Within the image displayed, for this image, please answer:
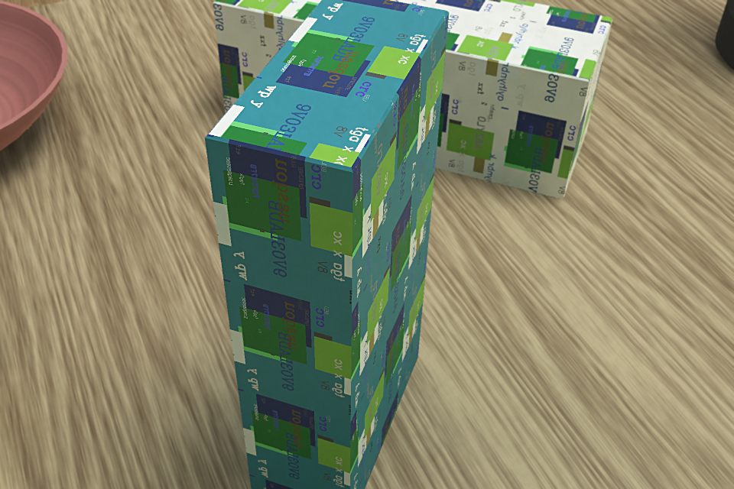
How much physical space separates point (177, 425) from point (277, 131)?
176mm

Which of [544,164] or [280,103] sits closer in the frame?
[280,103]

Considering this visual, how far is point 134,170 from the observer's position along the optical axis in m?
0.474

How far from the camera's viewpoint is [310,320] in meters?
0.249

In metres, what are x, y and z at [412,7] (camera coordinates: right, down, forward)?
(0.014, -0.073, 0.267)

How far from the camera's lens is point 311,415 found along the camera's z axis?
0.918 feet

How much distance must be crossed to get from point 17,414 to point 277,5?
0.243 m

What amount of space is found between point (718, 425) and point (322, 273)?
209 mm

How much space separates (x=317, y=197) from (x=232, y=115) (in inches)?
1.24

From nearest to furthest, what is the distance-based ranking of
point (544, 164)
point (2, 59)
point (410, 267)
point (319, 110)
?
point (319, 110)
point (410, 267)
point (544, 164)
point (2, 59)

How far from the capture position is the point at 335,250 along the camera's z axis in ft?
0.743

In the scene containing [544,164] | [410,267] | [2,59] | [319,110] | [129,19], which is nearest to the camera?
[319,110]

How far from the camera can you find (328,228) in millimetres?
222

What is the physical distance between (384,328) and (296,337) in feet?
0.146

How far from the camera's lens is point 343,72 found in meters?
0.239

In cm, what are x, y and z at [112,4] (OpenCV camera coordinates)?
(-18.0, -16.9, 61.2)

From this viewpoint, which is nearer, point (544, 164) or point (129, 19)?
point (544, 164)

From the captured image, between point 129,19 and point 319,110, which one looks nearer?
point 319,110

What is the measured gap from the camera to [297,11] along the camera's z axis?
45.6cm

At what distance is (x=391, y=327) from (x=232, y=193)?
3.81 inches

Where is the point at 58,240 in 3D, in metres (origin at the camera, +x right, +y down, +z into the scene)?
(-0.154, -0.002, 0.431)

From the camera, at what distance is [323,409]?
10.84 inches

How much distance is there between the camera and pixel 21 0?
2398 millimetres
